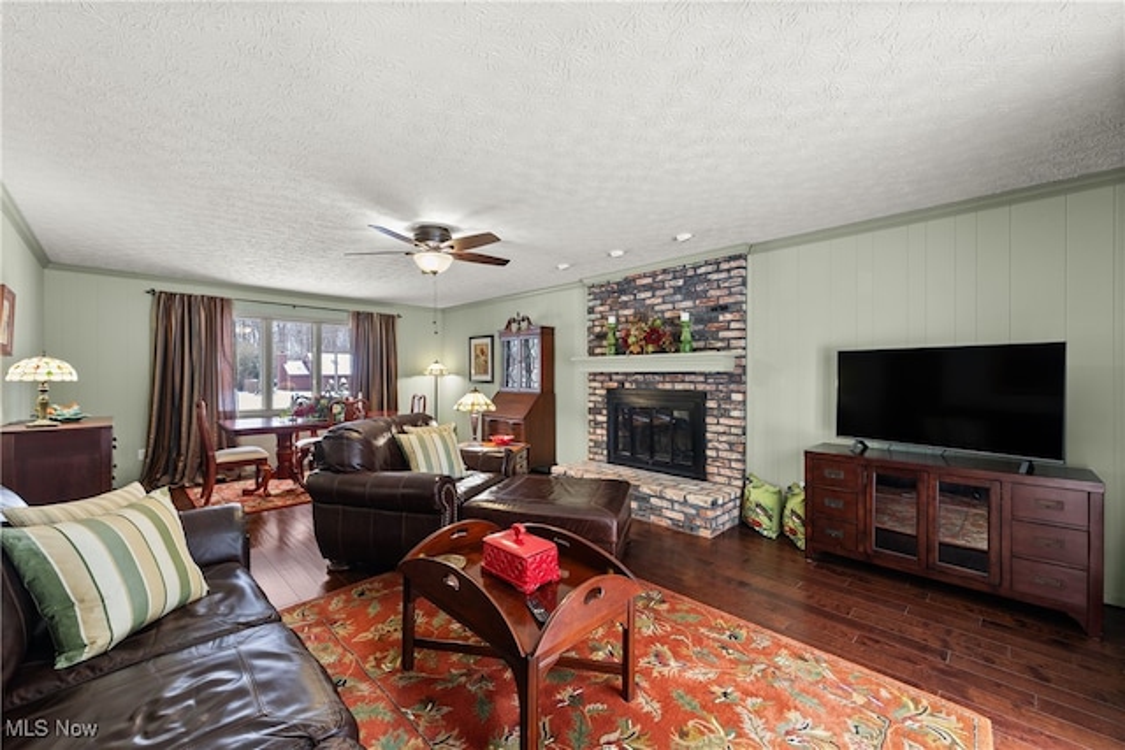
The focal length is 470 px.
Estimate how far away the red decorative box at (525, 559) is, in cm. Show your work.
Endpoints: (480, 563), (559, 564)
Actual span ~ 30.3 cm
Apparent span = sqrt((559 - 480)**2 + (564 - 563)**2) = 79 px
Depth = focal length * actual span / apparent span = 470 * 30.3 / 79 = 180.3 cm
